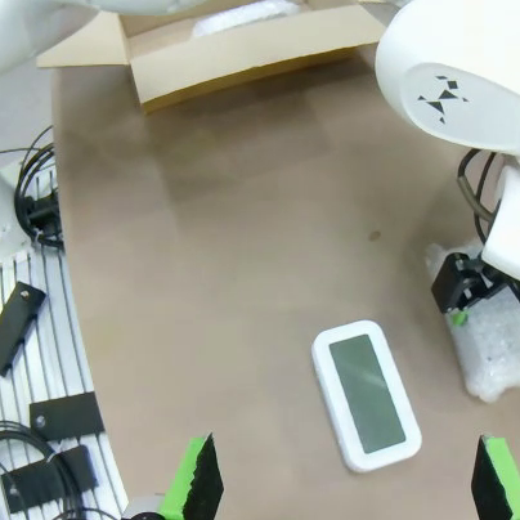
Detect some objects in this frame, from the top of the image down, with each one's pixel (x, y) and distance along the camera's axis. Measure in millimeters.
black rectangular plate: [68, 417], 572 mm
white digital display device: [375, 425], 407 mm
black rectangular plate: [39, 483], 530 mm

